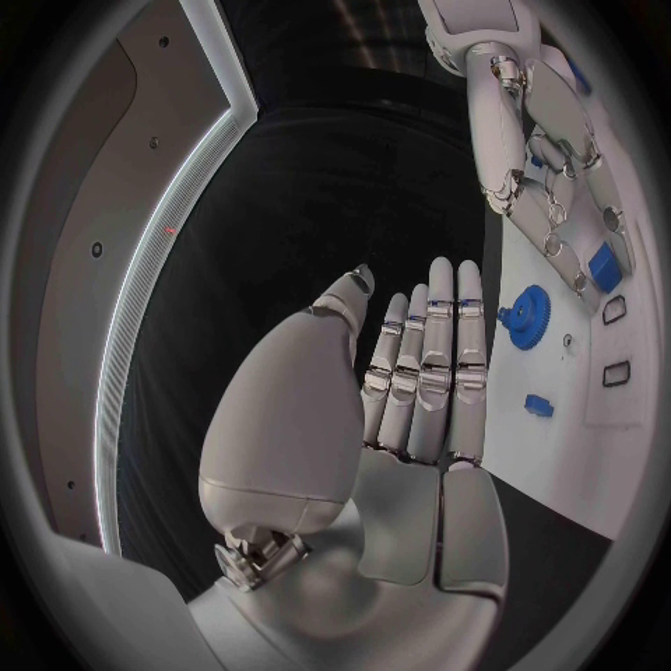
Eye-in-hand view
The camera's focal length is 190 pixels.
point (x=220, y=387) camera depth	60.2 centimetres
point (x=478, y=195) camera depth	55.8 centimetres
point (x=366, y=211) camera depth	62.8 centimetres
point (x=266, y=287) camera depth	64.4 centimetres
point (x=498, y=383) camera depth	18.9 centimetres
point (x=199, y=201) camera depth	89.9 centimetres
